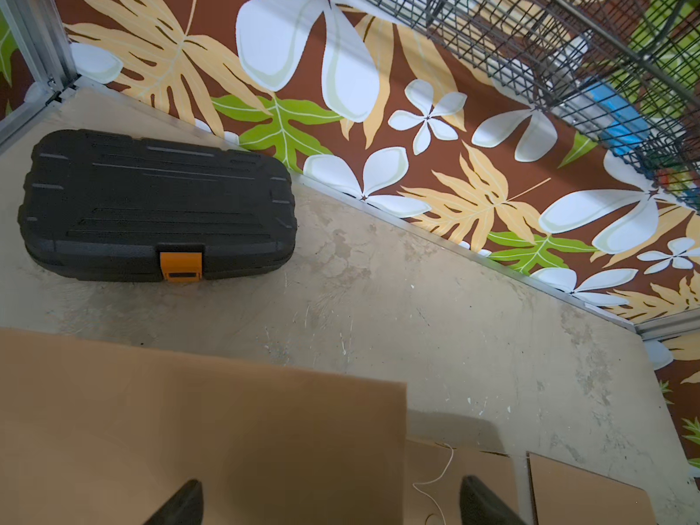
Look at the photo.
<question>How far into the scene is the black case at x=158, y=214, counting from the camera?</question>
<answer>26.9 centimeters.</answer>
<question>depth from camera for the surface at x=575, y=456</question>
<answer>43.8 centimeters.</answer>
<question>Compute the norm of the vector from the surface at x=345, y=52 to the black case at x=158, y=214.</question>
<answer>26.8 centimeters.</answer>
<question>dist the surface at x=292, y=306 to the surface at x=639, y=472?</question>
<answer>59.5 centimeters.</answer>
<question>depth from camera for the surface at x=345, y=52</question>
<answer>34.3 centimeters.</answer>
